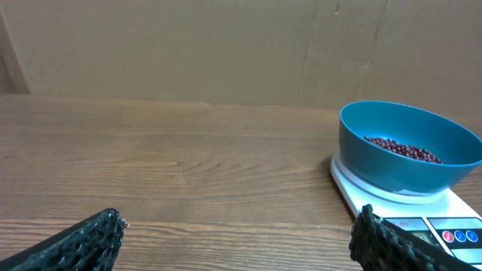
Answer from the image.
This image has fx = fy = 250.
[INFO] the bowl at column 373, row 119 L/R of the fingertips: Right
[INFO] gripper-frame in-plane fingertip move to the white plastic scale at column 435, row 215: 0.24 metres to the right, then 0.15 metres down
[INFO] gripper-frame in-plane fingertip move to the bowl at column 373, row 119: 0.21 metres to the right, then 0.08 metres down
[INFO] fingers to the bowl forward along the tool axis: 0.30 metres
